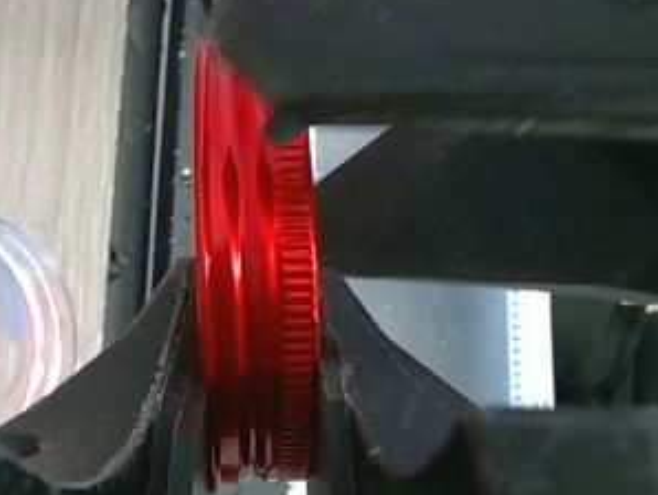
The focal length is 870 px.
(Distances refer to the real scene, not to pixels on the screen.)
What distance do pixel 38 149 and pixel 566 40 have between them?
0.322 meters

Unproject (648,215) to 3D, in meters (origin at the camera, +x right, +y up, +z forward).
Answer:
(0.060, 0.006, 0.168)

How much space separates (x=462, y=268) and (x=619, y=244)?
3.0cm

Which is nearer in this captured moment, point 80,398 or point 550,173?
point 80,398

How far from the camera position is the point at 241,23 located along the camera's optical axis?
0.078 m

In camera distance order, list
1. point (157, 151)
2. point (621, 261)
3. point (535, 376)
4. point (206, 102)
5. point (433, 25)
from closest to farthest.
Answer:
1. point (433, 25)
2. point (206, 102)
3. point (621, 261)
4. point (157, 151)
5. point (535, 376)

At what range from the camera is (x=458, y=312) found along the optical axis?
0.728 m

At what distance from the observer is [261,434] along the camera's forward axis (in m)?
0.105

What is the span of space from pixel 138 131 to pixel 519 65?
1.255ft

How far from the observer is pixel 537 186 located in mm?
169

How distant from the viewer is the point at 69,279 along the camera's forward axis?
1.225 ft

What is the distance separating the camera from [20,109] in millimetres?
355

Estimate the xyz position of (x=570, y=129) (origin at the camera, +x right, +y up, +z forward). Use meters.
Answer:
(0.022, 0.011, 0.079)

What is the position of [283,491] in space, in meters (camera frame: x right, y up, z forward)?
(-0.026, -0.134, 0.494)

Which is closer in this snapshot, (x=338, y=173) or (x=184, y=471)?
(x=184, y=471)

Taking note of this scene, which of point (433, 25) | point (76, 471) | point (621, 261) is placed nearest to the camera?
point (76, 471)

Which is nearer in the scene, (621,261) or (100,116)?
(621,261)

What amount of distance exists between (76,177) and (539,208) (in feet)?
0.862

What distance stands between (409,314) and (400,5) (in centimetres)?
57.9

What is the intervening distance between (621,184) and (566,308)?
95.4cm

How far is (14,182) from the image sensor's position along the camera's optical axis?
0.350 meters

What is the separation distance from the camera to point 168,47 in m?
0.454

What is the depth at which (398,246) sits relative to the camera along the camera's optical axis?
166 millimetres
